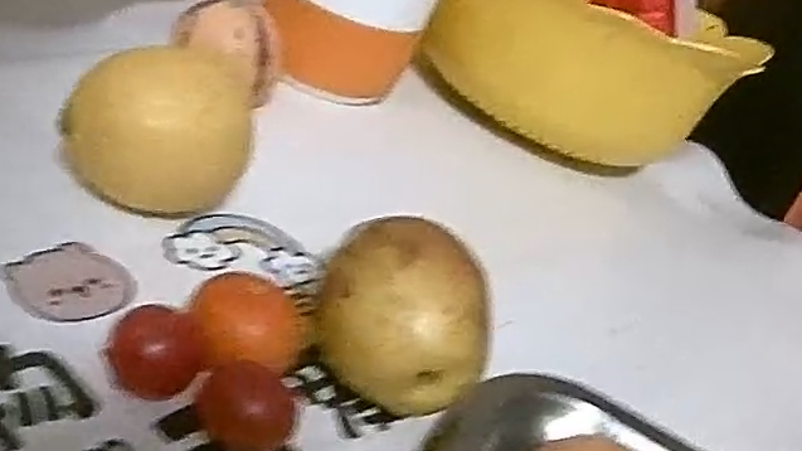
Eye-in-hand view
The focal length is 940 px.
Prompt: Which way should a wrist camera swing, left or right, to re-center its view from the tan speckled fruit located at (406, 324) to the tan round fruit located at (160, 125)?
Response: left

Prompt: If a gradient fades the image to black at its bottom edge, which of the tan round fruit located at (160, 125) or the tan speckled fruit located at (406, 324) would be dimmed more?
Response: the tan speckled fruit

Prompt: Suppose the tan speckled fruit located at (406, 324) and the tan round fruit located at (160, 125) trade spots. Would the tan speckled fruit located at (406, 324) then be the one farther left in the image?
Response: yes

